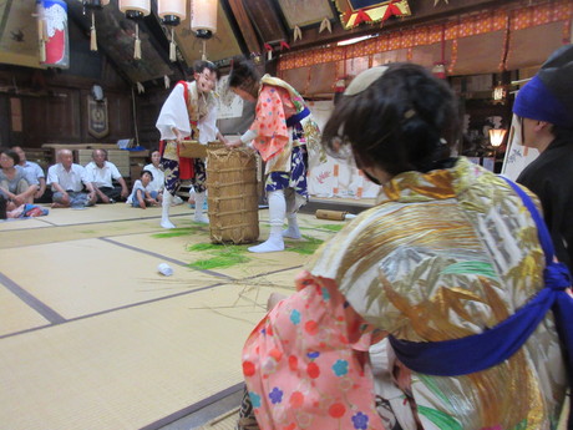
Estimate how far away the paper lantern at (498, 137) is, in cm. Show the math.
Edge pixels: (497, 128), (497, 147)
Actual size ≈ 29.1 cm
Size in pixels = 147 - 128 = 19 px
Focal length ≈ 410 px
Distance from the camera = focal length * actual size / size in pixels = 410 * 29.1 / 19 = 627.9 cm
